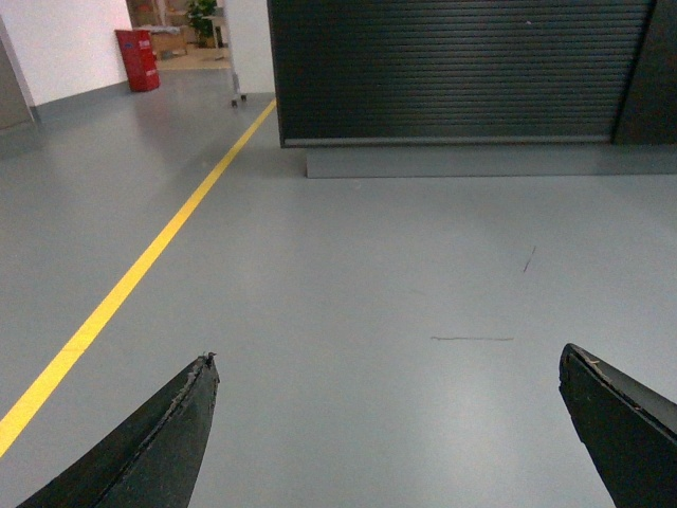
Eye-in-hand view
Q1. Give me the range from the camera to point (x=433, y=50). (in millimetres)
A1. 1487 millimetres.

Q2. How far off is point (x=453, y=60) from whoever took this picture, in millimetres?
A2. 1503 millimetres.

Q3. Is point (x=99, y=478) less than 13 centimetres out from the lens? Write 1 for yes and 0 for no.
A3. 1

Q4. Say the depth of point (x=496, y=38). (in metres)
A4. 1.471 metres.

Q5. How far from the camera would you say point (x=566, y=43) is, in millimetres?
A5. 1479 millimetres.

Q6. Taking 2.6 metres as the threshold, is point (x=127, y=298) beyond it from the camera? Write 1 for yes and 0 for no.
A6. 0

